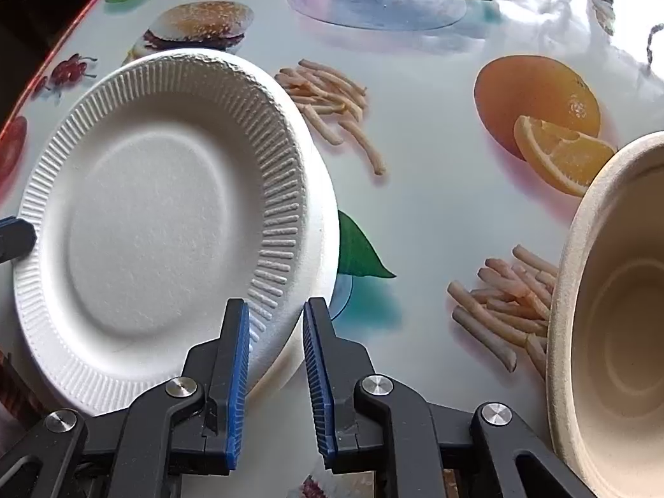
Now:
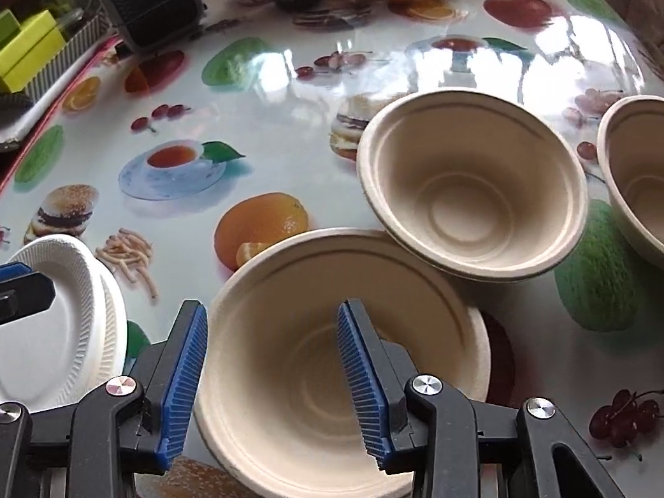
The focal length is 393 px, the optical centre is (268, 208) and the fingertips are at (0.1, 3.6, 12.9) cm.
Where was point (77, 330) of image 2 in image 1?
[253, 208]
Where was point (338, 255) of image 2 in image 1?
out of view
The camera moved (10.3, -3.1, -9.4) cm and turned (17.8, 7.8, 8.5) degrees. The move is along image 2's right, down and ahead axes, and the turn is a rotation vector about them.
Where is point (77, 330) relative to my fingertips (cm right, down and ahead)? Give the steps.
Match in image 1: (253, 208)
Lens distortion: too large to triangulate
Depth by eye ≈ 23.0 cm
Right of the camera ≈ -12.7 cm
Down from the camera ≈ 8.1 cm
Offset = (right, down, depth) - fingertips = (-12.7, 8.1, 23.0) - (0.1, 3.6, 12.9) = (-12.8, 4.5, 10.1) cm
Between the fingers? no
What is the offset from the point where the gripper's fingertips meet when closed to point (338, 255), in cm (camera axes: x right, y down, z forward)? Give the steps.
Match in image 1: out of view, so can't triangulate
Depth by eye ≈ 18.9 cm
Right of the camera = (x - centre x) × depth / focal length = (338 - 268) × 18.9 / 393 = 3.4 cm
Down from the camera = (y - centre y) × depth / focal length = (255 - 208) × 18.9 / 393 = 2.3 cm
Offset = (right, down, depth) - fingertips = (3.4, 2.3, 18.9) - (0.1, 3.6, 12.9) = (3.3, -1.3, 6.0) cm
Between the fingers? no
